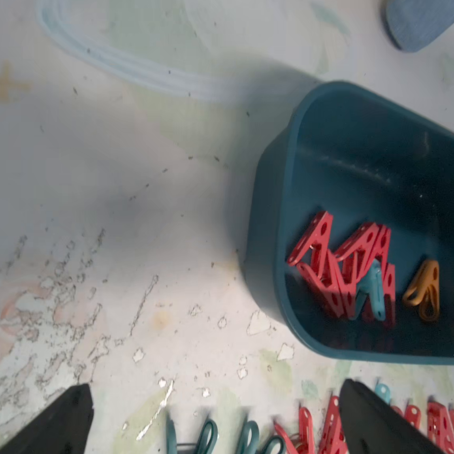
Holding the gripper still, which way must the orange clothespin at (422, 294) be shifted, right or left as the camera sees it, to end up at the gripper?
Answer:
left
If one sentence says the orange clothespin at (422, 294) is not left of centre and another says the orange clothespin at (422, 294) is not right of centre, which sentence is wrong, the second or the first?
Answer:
the second
